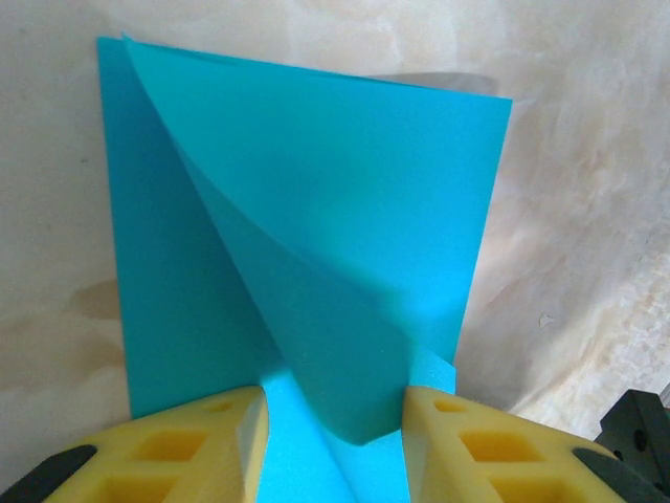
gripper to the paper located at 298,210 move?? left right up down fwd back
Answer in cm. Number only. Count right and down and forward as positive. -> (-0.7, -4.4, +0.9)
